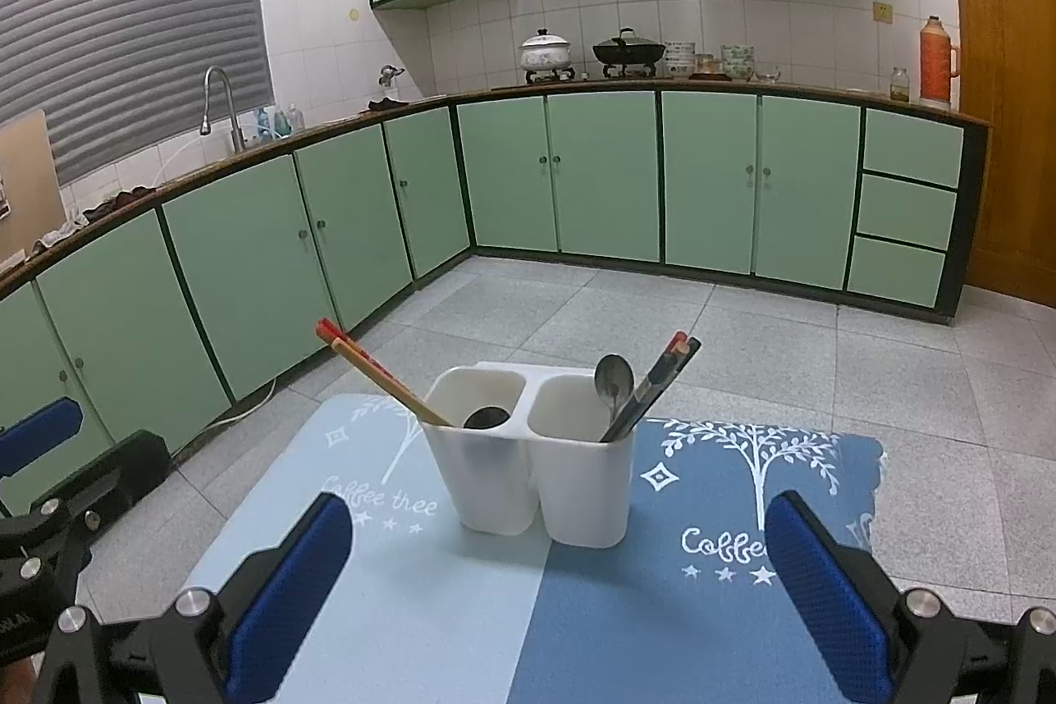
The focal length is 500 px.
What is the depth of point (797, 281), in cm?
173.8
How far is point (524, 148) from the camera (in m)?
1.99
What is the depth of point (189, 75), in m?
1.34
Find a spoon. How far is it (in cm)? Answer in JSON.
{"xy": [614, 379], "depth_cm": 35.0}
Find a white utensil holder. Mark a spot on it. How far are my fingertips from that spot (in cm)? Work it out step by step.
Where the fingertips would meet: pixel (563, 497), depth ≈ 12.9 cm
White utensil holder: pixel (546, 460), depth ≈ 32.9 cm
Ahead = object depth − fingertip depth = 32.9 − 12.9 = 20.0 cm
Right of the fingertips ≈ -1.0 cm
Down from the fingertips ≈ 3.1 cm
Total distance = √(ahead² + right² + down²) = √(20.0² + (-1.0)² + 3.1²) = 20.3 cm
